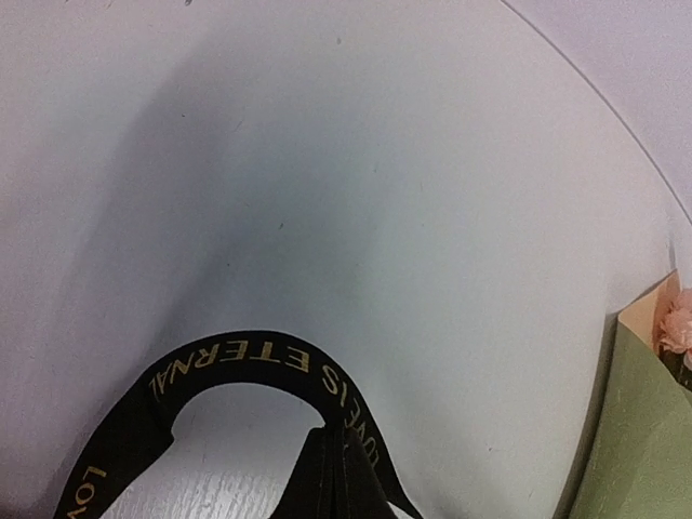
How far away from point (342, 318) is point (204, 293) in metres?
0.056

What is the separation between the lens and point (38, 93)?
118mm

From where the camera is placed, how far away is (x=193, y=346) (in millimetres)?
127

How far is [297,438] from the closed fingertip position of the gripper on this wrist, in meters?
0.049

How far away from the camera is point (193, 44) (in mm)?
149

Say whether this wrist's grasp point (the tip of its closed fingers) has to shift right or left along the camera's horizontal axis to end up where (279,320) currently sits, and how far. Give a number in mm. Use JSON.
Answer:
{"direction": "left", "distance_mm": 23}

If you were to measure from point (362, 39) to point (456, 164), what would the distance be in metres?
0.089

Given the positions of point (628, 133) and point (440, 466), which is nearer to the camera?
point (440, 466)

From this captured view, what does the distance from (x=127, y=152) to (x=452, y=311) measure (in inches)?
6.41

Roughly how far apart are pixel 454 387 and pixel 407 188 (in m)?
0.099

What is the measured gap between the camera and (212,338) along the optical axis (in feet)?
0.427

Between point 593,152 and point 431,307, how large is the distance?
230mm

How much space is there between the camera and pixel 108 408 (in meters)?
0.110

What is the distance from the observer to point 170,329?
125 mm

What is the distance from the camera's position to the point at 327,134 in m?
0.164

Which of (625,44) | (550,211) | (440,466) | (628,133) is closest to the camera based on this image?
(440,466)

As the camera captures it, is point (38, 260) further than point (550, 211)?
No

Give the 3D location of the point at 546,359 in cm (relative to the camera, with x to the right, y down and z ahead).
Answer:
(12.6, 6.4, 19.1)

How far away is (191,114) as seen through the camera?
14.3 centimetres

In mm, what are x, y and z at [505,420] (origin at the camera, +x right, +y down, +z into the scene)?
(92, 91, 172)

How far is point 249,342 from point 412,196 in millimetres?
101

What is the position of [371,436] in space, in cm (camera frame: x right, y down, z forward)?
(1.5, 7.9, 14.5)

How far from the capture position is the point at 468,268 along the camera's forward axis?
0.179m

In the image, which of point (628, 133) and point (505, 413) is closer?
point (505, 413)

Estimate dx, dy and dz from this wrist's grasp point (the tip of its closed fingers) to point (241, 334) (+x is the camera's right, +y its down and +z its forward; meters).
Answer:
(-0.036, -0.021, 0.041)

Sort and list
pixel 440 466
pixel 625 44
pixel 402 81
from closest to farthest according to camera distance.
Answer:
pixel 440 466 < pixel 402 81 < pixel 625 44

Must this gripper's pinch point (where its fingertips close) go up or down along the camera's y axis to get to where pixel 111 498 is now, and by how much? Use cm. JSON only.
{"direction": "down", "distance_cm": 4.3}
